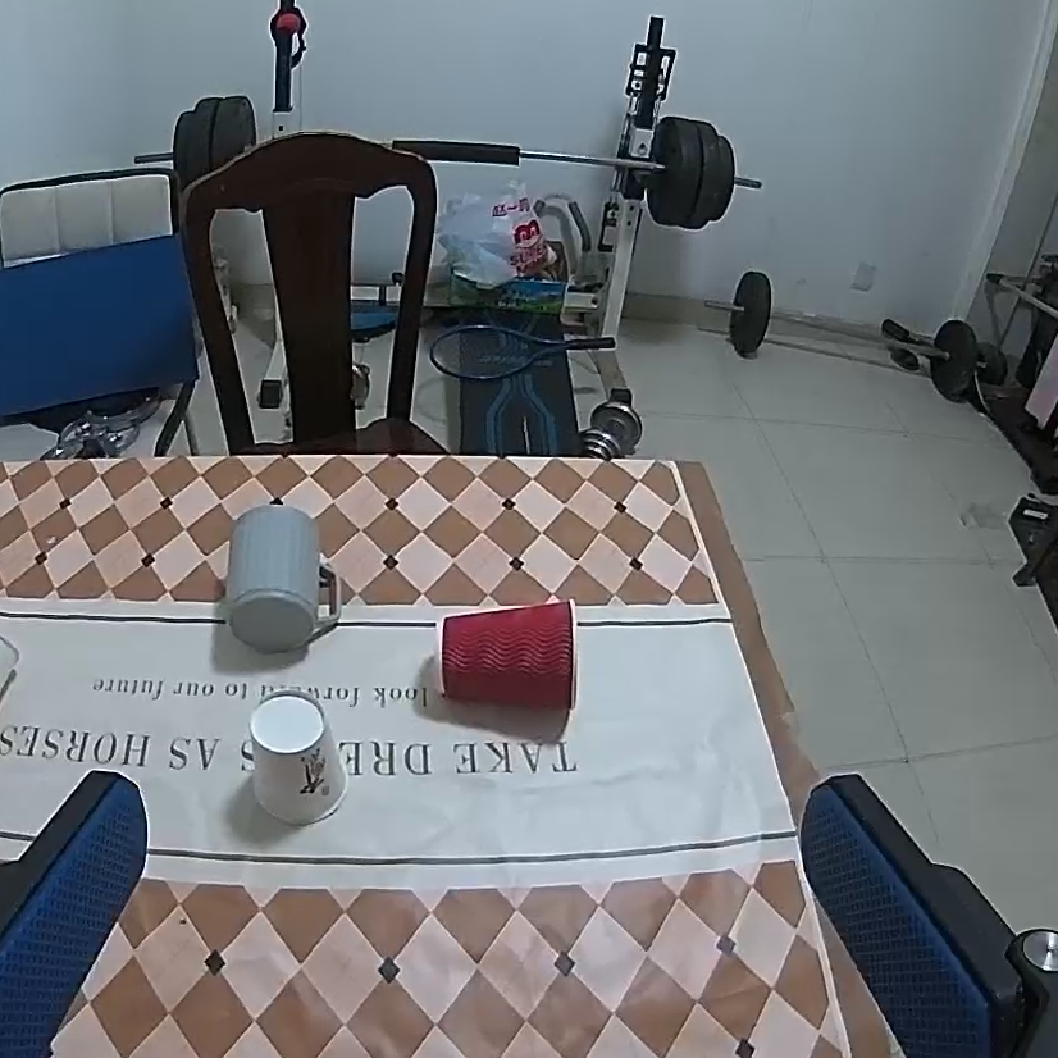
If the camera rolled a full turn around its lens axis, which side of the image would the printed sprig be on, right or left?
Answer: Left.
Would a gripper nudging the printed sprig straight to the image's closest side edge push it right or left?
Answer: Left.
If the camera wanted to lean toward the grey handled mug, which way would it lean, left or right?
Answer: Left.
